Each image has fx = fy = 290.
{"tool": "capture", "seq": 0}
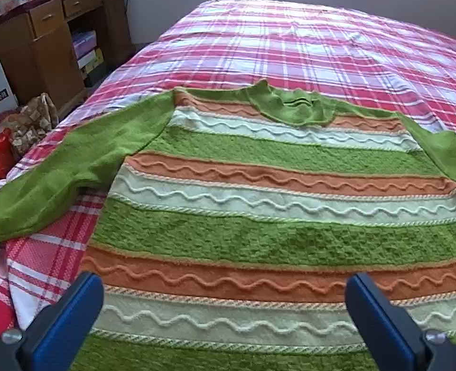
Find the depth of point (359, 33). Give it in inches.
30.4
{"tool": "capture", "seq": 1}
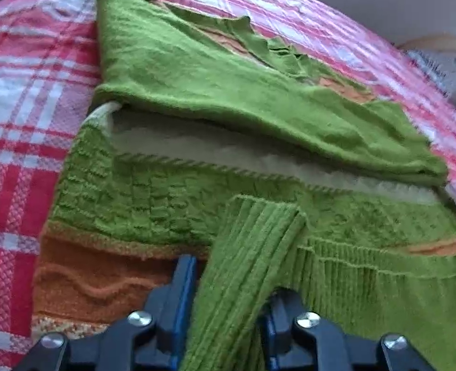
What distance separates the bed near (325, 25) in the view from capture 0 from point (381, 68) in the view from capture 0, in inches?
15.3
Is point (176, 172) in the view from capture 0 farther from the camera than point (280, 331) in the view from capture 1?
yes
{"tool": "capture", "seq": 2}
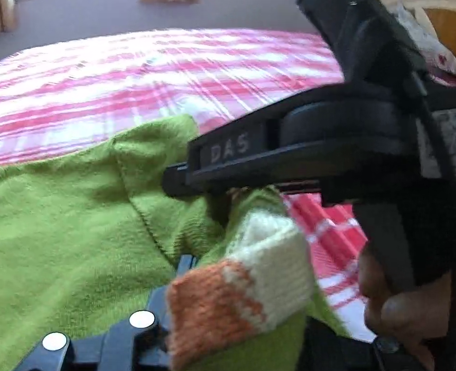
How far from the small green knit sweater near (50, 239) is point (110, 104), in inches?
12.3
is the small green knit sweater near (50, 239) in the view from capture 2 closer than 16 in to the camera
yes
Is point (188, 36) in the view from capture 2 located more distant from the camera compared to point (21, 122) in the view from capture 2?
yes
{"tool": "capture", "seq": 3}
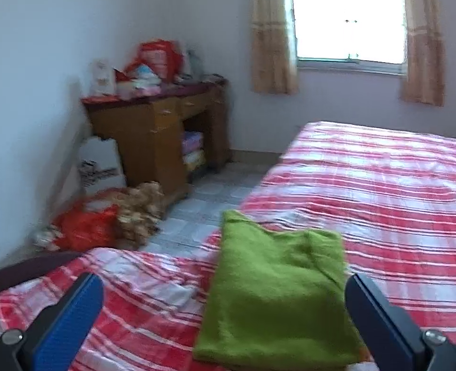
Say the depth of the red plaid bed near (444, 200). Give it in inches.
25.2
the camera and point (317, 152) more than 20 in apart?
yes
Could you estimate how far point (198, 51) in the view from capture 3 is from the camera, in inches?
98.4
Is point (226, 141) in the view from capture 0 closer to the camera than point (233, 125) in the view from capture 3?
yes
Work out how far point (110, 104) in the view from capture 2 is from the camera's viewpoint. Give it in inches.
16.4
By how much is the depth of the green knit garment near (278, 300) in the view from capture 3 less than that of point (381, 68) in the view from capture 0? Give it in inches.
7.9
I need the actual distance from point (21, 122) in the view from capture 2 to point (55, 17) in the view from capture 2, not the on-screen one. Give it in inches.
68.5
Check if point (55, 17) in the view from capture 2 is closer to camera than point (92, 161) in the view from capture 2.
no
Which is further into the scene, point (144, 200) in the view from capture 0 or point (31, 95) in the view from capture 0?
point (31, 95) in the view from capture 0
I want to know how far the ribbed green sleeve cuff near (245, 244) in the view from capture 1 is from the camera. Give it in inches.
4.1
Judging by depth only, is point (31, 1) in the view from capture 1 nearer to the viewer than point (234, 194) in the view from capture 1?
no
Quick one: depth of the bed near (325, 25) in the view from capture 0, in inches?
32.5
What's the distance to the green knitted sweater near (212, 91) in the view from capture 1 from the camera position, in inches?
7.0
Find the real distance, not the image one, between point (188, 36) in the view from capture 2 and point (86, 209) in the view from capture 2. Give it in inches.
39.3
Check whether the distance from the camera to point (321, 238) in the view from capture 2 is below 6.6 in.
no
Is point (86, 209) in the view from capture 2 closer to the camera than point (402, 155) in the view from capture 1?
yes
